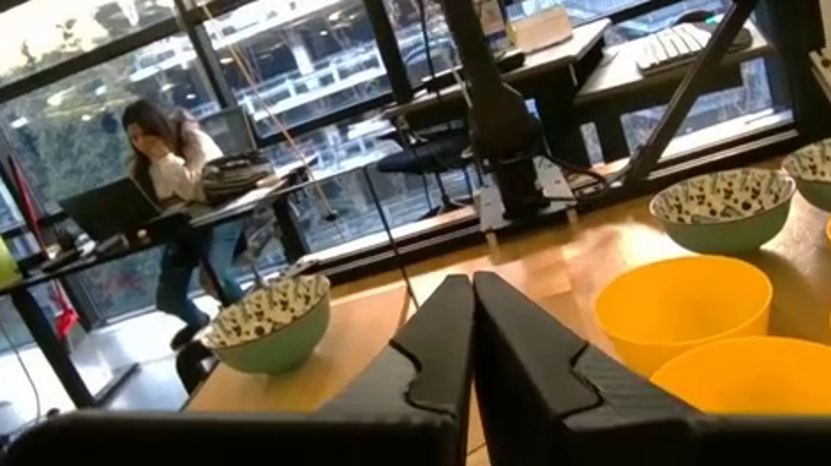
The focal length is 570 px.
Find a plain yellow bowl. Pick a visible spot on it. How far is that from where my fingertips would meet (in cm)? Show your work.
Where the fingertips would meet: at (474, 299), depth ≈ 11.0 cm
Plain yellow bowl: at (681, 302), depth ≈ 43.1 cm
Forward = object depth - fingertip depth = 43.1 - 11.0 = 32.1 cm
Right of the fingertips ≈ 18.7 cm
Down from the fingertips ≈ 5.9 cm
Straight-line distance = √(forward² + right² + down²) = √(32.1² + 18.7² + 5.9²) = 37.6 cm
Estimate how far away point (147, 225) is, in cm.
208.6
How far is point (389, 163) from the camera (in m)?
3.086
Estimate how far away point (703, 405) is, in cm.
33.0
